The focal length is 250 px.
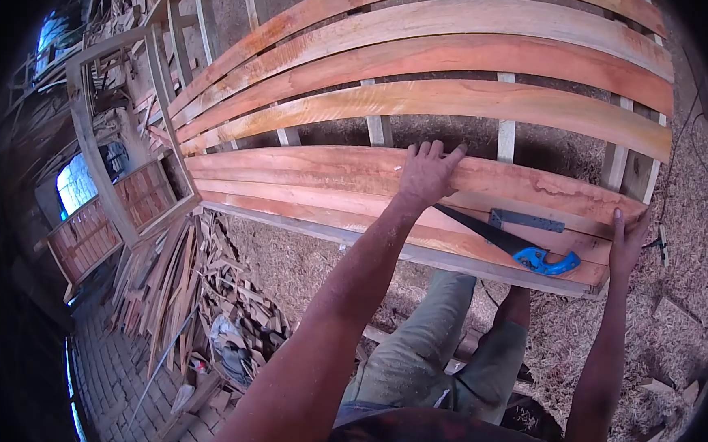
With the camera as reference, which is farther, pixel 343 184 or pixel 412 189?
pixel 343 184

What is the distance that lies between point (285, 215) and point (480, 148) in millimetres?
752

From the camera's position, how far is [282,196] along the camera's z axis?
870 mm

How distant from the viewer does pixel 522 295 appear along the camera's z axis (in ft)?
2.14

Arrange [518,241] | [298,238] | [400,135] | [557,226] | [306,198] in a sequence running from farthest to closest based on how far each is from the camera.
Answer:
[298,238]
[400,135]
[306,198]
[518,241]
[557,226]

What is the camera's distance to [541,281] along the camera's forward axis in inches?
19.70

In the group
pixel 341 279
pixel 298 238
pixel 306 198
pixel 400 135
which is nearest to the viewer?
pixel 341 279

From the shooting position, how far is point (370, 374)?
17.89 inches

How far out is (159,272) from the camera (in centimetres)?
186.1

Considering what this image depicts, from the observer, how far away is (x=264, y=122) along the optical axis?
69.4 centimetres

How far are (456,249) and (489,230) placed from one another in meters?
0.11

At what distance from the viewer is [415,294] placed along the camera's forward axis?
3.978 ft

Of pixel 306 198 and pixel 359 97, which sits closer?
pixel 359 97

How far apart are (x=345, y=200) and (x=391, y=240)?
0.37 metres

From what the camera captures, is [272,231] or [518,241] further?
[272,231]

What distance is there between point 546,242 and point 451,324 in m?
0.30

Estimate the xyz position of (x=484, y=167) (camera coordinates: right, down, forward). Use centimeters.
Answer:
(25.4, -10.7, 43.1)

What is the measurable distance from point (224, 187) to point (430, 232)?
3.070ft

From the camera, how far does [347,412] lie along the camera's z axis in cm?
41.3

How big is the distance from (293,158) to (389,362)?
59.7 cm

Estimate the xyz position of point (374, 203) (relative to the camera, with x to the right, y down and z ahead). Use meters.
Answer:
(0.055, -0.046, 0.676)

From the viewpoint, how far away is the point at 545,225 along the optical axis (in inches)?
17.35

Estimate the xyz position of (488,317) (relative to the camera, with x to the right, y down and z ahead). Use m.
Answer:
(0.666, 0.472, 1.032)
